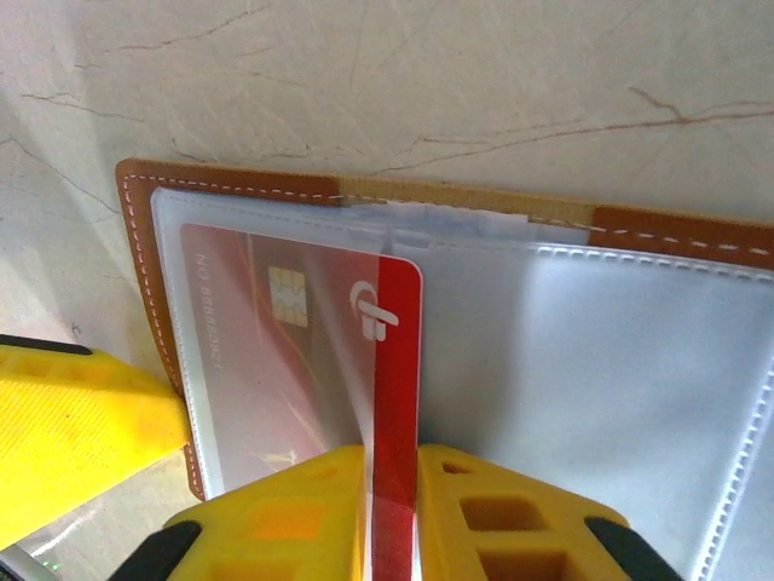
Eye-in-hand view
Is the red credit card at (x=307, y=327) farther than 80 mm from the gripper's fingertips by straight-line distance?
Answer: No.
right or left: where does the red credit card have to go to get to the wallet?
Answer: Right.
